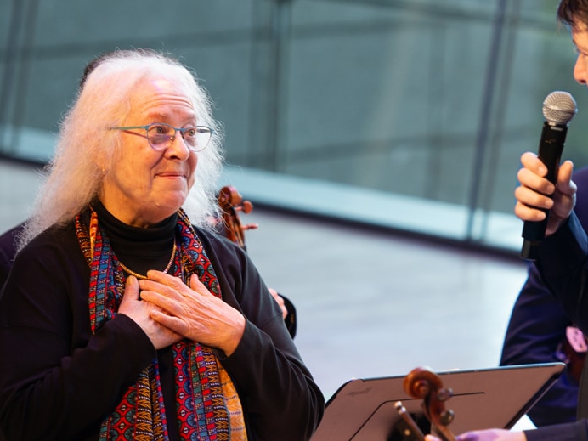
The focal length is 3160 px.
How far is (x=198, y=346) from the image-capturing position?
4.87 meters

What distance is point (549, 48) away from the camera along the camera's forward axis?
3566 centimetres

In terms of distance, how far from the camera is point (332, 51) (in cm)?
2529

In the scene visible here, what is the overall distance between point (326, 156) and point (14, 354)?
868 inches

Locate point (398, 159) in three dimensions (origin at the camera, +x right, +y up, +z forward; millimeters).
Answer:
(898, 528, 27292)

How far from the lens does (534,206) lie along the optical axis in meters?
4.48

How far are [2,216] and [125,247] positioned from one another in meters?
11.3

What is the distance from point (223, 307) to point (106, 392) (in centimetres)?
35

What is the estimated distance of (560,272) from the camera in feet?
15.5

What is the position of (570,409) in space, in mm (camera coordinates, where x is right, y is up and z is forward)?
(538, -367, 6139)

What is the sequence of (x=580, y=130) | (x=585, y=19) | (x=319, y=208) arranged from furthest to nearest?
(x=580, y=130) > (x=319, y=208) > (x=585, y=19)

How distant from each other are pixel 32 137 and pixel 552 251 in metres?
15.6

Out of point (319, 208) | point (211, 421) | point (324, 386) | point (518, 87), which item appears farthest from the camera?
point (518, 87)

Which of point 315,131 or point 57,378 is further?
point 315,131

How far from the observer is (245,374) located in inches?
191

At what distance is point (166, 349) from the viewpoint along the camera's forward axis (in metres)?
4.85

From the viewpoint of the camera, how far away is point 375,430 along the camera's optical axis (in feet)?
16.8

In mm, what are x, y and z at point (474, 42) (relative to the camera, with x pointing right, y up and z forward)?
(1597, 1579, 27965)

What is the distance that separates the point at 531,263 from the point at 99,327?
1004 millimetres

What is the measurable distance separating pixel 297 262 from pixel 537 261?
33.6 ft

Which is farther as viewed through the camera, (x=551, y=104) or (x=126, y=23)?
(x=126, y=23)

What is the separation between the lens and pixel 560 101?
4639 mm

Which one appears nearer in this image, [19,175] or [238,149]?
[19,175]
